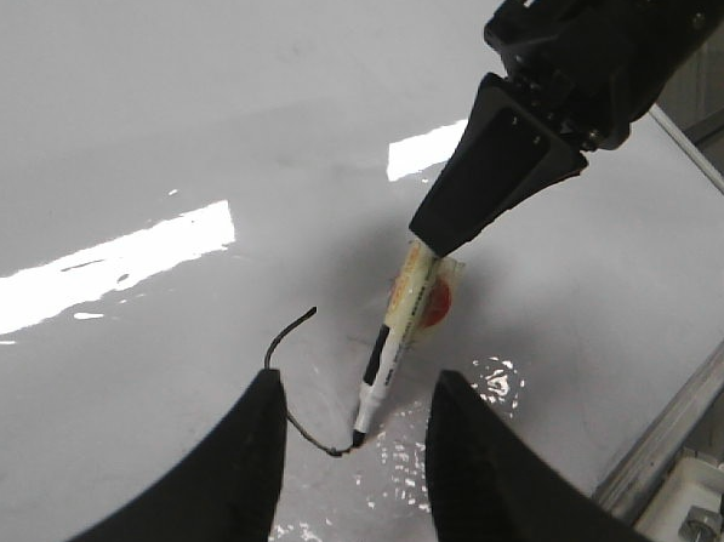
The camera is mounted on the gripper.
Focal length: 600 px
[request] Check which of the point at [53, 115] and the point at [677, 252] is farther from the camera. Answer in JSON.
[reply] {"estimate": "point at [677, 252]"}
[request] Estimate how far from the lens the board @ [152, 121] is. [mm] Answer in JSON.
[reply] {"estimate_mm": 314}
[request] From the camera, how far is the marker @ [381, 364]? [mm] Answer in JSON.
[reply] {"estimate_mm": 276}
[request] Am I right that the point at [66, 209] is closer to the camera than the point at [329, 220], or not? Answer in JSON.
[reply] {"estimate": true}
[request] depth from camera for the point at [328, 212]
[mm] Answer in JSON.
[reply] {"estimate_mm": 339}
